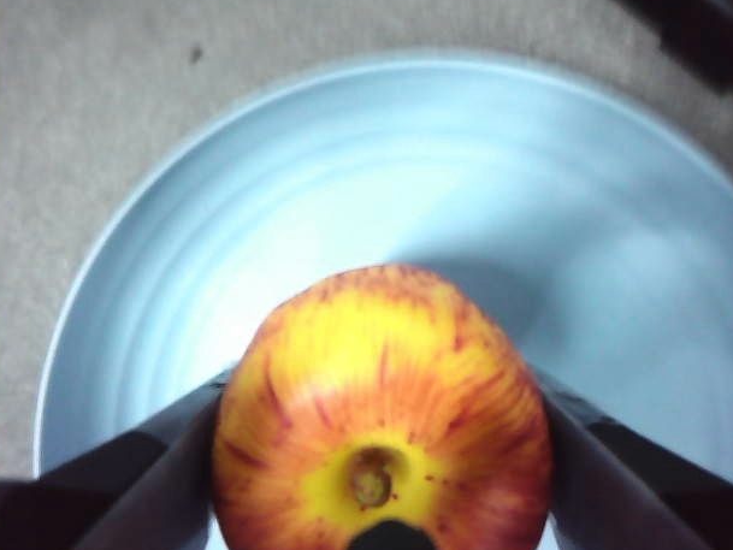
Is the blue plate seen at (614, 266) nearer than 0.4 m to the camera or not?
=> yes
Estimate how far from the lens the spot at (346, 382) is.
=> 0.087 m
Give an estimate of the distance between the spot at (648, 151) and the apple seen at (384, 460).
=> 0.100 m
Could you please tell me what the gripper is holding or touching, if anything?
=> The gripper appears to be holding an apple between its fingers.
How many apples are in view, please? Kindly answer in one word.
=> One
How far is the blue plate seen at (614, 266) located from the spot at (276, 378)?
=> 0.101 m
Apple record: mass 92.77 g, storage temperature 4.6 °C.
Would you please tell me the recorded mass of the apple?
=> The recorded mass of the apple is 92.77 g.
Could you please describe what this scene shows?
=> A red and yellow apple is seen from above, between the dark fingers of a gripper. Behind it is a round, pale blue plate with a raised rim, resting on a greyish-beige surface. A dark object is partly visible in the upper right corner.
